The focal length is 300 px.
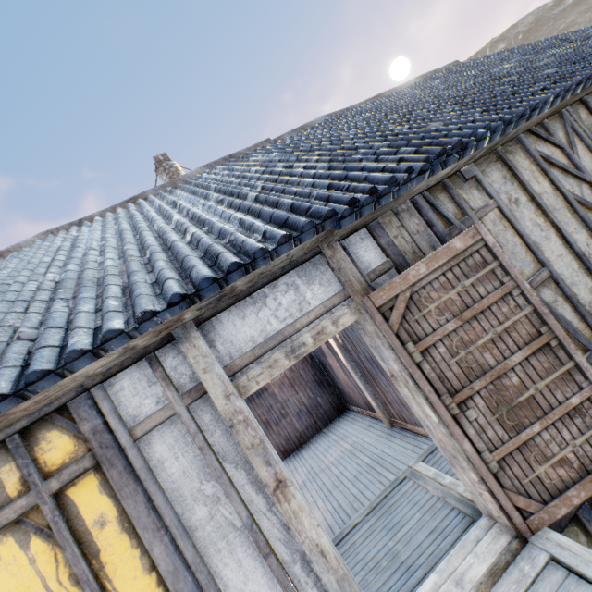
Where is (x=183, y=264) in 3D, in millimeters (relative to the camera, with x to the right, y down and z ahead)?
(-781, -222, 2057)

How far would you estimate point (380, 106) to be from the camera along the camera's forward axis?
5535 millimetres

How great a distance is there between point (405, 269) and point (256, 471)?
2048 millimetres

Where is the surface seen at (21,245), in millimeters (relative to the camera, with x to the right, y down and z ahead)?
(-4416, -812, 4766)

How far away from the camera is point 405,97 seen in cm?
548

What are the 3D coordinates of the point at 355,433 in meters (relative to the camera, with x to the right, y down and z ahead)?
(1.21, 2.78, 6.00)

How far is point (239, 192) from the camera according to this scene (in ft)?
10.8

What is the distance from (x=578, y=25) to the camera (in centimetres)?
6138

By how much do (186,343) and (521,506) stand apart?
9.30 ft

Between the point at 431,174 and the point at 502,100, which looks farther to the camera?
the point at 502,100

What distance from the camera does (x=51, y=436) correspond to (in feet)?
6.38

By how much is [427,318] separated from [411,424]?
302cm

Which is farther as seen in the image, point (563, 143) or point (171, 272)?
point (563, 143)

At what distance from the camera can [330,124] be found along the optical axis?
5.81 meters

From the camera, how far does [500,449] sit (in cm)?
231

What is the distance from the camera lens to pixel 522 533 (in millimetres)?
2295

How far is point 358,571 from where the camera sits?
10.1 ft

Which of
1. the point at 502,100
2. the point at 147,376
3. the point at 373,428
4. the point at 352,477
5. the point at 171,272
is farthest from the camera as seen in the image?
the point at 373,428

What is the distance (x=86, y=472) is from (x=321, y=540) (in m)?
1.63

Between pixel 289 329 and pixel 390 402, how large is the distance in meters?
3.39

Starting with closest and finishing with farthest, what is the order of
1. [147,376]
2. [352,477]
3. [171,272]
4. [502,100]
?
[171,272] → [147,376] → [502,100] → [352,477]

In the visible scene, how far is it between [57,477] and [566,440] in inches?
143

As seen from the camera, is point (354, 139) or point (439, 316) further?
point (354, 139)
